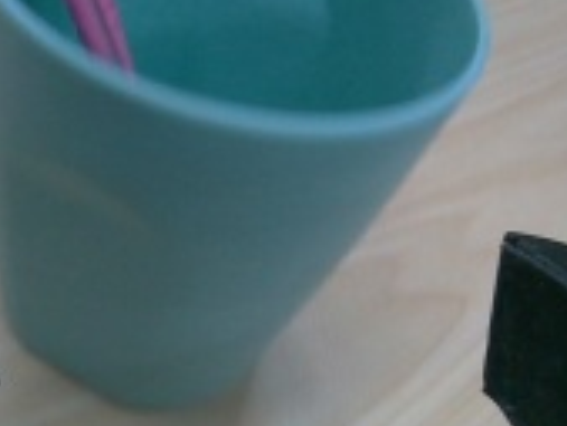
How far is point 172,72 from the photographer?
18.0 centimetres

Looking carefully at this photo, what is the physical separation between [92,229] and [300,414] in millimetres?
88

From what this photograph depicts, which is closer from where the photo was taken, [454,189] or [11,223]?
[11,223]

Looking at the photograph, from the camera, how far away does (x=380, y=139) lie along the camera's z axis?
0.350 ft

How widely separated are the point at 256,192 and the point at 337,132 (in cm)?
1.5

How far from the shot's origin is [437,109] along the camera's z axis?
110 millimetres

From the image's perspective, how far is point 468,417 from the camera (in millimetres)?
200

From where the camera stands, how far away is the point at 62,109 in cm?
10.2

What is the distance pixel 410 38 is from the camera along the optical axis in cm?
14.7

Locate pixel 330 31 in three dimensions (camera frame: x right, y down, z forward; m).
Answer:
(0.010, -0.040, 0.165)

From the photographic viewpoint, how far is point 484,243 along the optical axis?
9.73 inches

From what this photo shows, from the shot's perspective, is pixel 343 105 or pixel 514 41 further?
pixel 514 41

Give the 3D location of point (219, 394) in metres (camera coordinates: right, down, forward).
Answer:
(-0.016, 0.045, 0.178)

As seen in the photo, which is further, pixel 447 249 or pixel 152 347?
pixel 447 249

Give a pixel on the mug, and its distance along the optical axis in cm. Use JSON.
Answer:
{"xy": [196, 196], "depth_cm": 10.7}

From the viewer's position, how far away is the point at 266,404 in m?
0.182

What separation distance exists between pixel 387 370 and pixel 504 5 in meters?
0.222
